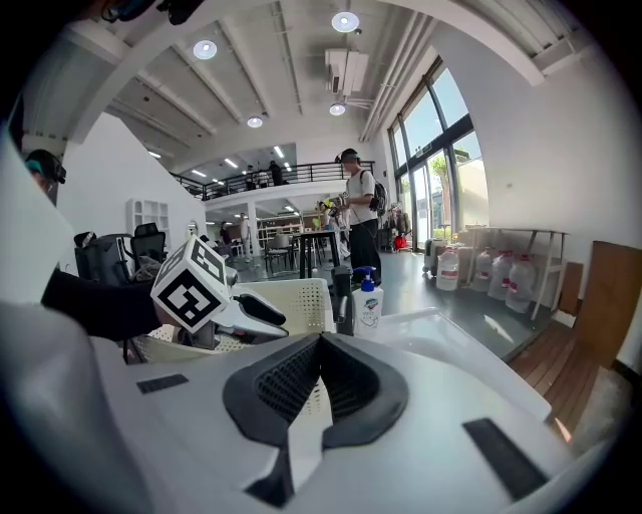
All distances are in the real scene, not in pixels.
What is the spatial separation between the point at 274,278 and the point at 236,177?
5.80 metres

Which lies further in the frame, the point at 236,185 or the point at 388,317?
the point at 236,185

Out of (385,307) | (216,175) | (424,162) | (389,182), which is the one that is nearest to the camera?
(385,307)

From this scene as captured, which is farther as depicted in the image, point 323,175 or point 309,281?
point 323,175

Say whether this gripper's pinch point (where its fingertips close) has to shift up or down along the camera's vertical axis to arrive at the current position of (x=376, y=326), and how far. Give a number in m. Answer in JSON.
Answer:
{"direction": "down", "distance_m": 0.112}

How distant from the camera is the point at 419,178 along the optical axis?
3.36m

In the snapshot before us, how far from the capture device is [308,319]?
0.37 m

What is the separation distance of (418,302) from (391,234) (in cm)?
360.5

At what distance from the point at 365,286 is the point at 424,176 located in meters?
4.25

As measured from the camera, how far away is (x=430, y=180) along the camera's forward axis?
2931 millimetres

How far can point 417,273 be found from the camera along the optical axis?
7.520ft

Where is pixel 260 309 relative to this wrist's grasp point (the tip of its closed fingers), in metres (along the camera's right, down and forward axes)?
(-0.100, 0.035, 0.140)

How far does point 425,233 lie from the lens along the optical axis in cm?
347.3

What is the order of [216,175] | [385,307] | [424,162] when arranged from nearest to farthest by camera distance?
[385,307] → [424,162] → [216,175]

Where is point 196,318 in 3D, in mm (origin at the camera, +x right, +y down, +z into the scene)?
(-140, 67, 135)

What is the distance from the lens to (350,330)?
1.104ft

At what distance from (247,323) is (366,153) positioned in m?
7.13

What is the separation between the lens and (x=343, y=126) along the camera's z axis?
5.08 meters

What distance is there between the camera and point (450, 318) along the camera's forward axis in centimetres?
100.4

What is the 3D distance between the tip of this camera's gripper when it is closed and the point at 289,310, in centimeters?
28.6

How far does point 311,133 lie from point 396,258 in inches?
229.44

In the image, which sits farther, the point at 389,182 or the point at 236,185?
the point at 236,185

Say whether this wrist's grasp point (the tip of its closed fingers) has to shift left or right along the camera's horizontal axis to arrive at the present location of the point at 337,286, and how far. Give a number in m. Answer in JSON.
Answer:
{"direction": "right", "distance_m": 0.040}

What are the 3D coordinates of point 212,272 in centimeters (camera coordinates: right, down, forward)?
(-12.5, 1.5, 15.1)

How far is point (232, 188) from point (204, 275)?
7.52m

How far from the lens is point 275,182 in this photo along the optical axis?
587.7 cm

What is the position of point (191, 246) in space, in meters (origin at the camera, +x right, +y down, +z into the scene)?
(-0.146, -0.014, 0.139)
